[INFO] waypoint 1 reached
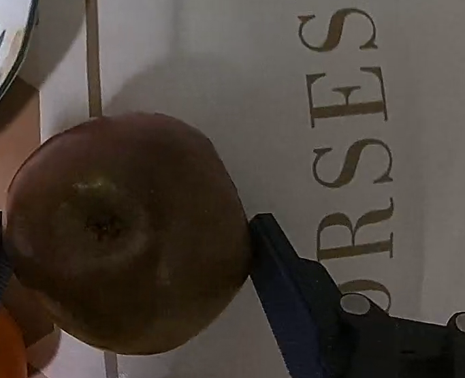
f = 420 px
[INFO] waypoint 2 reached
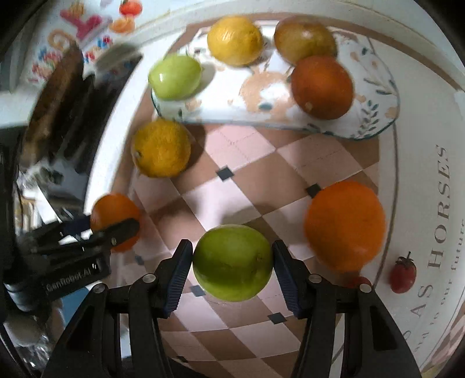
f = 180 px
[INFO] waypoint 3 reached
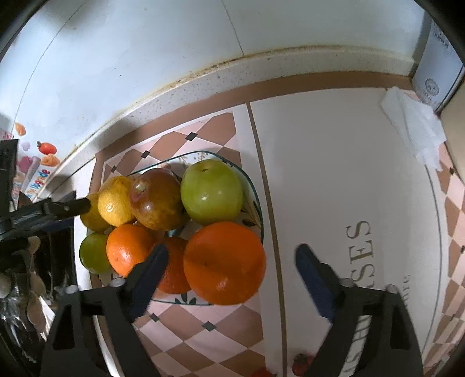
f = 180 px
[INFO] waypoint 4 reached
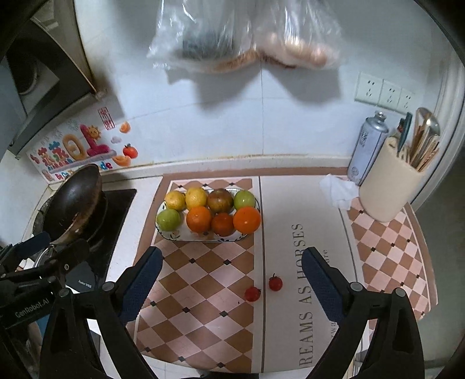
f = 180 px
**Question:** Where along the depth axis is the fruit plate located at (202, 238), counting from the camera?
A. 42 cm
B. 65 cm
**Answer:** A.

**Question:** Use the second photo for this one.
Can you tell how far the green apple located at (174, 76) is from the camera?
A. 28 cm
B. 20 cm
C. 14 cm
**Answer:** C.

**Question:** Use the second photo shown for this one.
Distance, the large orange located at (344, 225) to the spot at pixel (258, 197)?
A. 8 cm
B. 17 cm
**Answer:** A.

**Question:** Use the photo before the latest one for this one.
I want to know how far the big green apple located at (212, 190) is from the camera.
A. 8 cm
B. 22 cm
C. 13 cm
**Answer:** C.

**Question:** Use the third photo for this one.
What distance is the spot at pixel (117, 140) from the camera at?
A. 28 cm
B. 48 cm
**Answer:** A.

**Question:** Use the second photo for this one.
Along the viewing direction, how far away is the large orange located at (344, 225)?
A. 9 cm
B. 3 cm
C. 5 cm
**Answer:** A.

